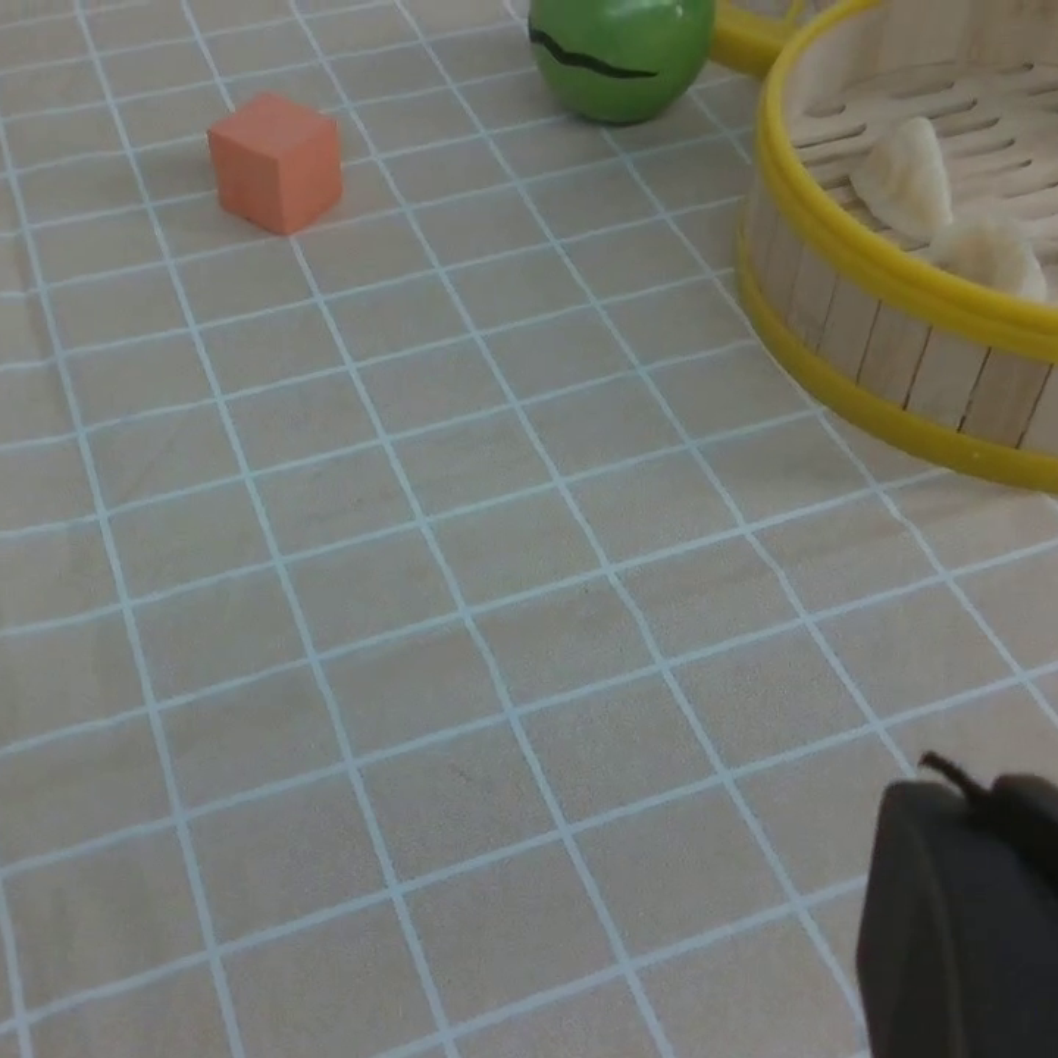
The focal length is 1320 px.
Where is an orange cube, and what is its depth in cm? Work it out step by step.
Position in the image: (274, 141)
Endpoints: (266, 93), (288, 233)
Apparent size = sqrt((288 - 266)^2 + (233 - 93)^2) = 142 px
Real size ≈ 5.5 cm
Distance = focal length * real size / apparent size = 1320 * 5.5 / 142 = 51.1 cm
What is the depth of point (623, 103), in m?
0.545
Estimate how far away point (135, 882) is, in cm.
33.9
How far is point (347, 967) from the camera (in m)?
0.325
